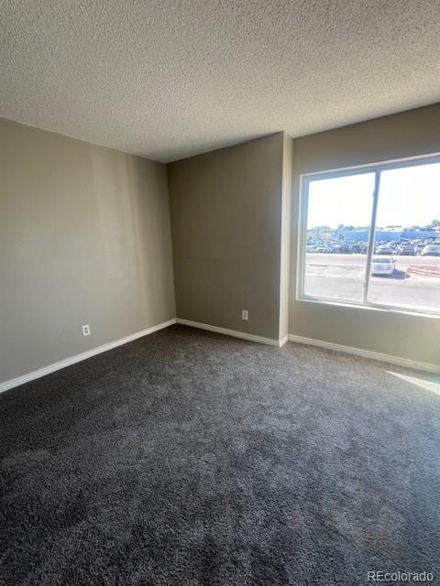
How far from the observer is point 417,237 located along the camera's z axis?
2.50 m

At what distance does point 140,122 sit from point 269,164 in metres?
1.37

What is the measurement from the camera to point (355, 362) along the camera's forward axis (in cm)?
278

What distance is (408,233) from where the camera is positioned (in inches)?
99.8

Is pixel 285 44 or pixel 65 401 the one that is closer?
pixel 285 44

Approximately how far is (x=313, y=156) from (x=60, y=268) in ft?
9.81

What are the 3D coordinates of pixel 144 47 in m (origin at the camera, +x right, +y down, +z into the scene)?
(-0.43, -1.39, 1.48)

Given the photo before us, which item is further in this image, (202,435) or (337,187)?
(337,187)

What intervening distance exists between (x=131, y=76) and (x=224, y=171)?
1635 mm

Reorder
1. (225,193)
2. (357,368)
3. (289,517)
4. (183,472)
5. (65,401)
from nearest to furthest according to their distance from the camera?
(289,517) → (183,472) → (65,401) → (357,368) → (225,193)

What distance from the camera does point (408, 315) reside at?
2.60 m

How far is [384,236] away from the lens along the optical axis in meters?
2.67

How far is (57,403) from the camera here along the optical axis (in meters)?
2.22

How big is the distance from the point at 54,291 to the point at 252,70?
2.63 metres

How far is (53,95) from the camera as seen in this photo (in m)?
1.92

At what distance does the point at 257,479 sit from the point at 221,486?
0.21 meters

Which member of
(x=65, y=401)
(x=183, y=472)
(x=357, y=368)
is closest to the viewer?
(x=183, y=472)

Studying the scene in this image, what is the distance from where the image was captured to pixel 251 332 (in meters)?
3.39

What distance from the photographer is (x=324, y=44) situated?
1490mm

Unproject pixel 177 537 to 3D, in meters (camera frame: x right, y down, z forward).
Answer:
(-0.20, 1.12, 1.19)

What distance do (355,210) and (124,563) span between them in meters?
3.22

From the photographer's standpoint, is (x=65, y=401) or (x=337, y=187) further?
(x=337, y=187)

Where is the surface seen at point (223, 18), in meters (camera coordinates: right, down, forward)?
(0.02, -1.37, 1.30)
